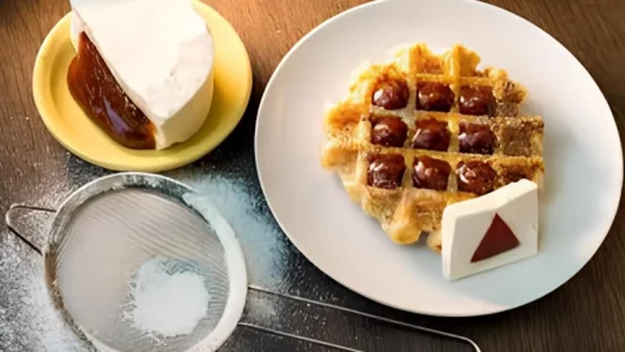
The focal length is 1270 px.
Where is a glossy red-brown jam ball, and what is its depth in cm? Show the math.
Pixel: (389, 132)
Edges: (371, 133), (406, 131)
Span in pixels = √((406 - 371)² + (133 - 131)²) = 35 px
Real span ≈ 1.8 cm
Distance = focal length · real span / span in pixels = 1270 · 1.8 / 35 = 65.3 cm
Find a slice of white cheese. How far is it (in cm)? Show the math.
Pixel: (478, 224)
Edges: (443, 258), (537, 197)
Span in pixels = √((537 - 443)² + (258 - 197)²) = 112 px
Real span ≈ 5.6 cm
Distance = focal length · real span / span in pixels = 1270 · 5.6 / 112 = 63.5 cm
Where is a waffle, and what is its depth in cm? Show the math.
Pixel: (429, 137)
Edges: (322, 163), (538, 116)
Span in pixels = √((538 - 322)² + (163 - 116)²) = 221 px
Real span ≈ 11.5 cm
Distance = focal length · real span / span in pixels = 1270 · 11.5 / 221 = 66.1 cm
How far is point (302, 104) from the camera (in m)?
0.690
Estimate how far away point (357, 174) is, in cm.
64.7
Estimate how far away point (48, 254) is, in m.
0.641
